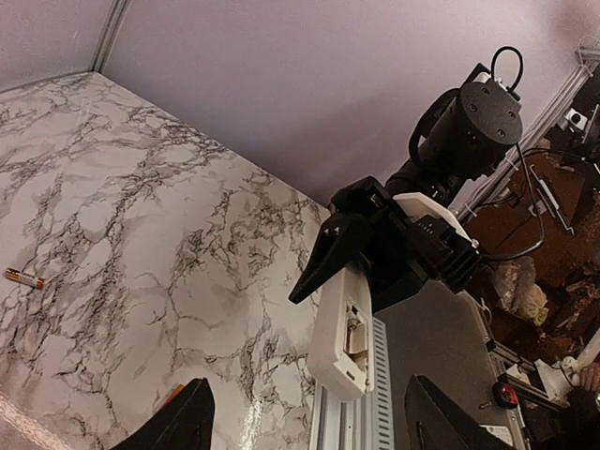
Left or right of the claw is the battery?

left

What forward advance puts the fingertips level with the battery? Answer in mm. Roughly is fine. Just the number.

127

